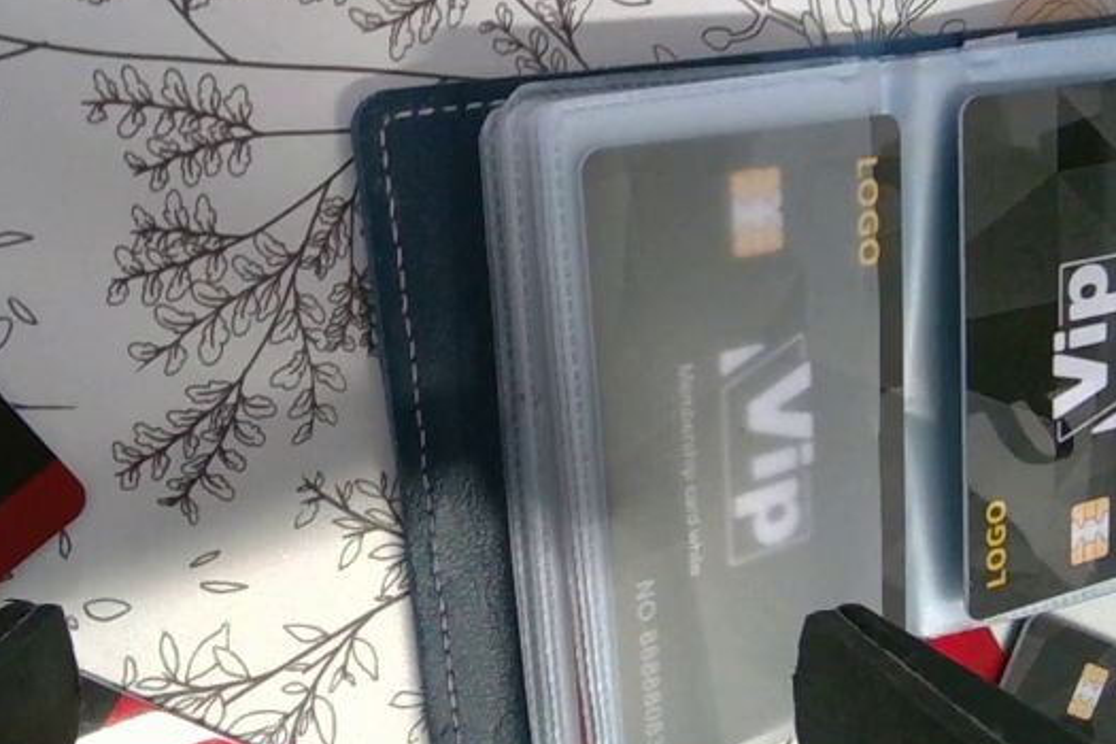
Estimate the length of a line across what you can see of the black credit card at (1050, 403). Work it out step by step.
True size ≈ 8.5 cm
Opposite edges: (1050, 88), (1050, 598)
Size in pixels = 598 − 88 = 510 px
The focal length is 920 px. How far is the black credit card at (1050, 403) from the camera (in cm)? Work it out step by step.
Depth = focal length × true size ÷ size in pixels = 920 × 8.5 ÷ 510 = 15.3 cm
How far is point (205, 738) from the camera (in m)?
0.117
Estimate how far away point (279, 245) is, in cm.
11.2
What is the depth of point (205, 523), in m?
0.113
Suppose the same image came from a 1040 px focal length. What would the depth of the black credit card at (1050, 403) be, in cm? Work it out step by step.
Depth = focal length × true size ÷ size in pixels = 1040 × 8.5 ÷ 510 = 17.3 cm
